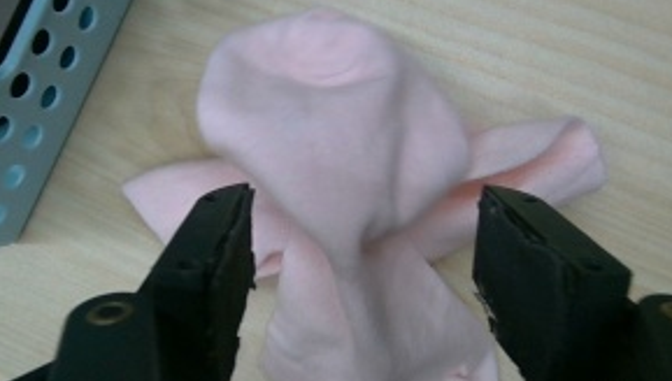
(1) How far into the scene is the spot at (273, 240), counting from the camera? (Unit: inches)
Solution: Looks like 7.0 in.
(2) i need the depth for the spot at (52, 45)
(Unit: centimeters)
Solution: Close to 15.7 cm.
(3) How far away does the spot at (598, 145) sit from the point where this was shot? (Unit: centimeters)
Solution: 17.5 cm or so.
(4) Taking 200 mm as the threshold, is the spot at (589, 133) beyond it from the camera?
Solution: no
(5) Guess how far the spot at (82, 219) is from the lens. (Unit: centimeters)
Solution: The depth is 18.8 cm.
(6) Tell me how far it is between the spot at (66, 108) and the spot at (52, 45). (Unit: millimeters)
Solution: roughly 29 mm
